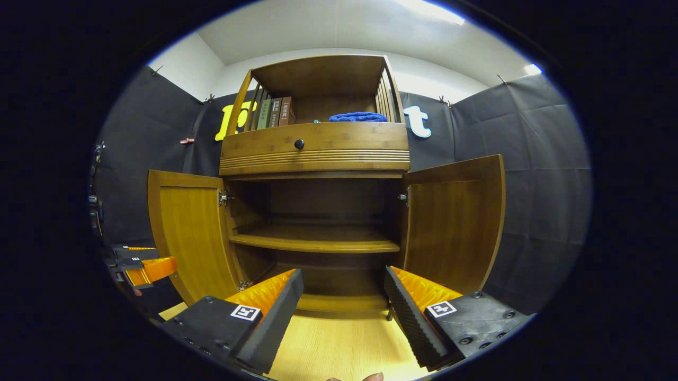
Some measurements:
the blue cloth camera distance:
19.4 cm
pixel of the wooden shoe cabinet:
(318, 154)
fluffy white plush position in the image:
Not in the image
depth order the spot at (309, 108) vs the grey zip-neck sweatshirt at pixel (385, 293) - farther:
Not visible
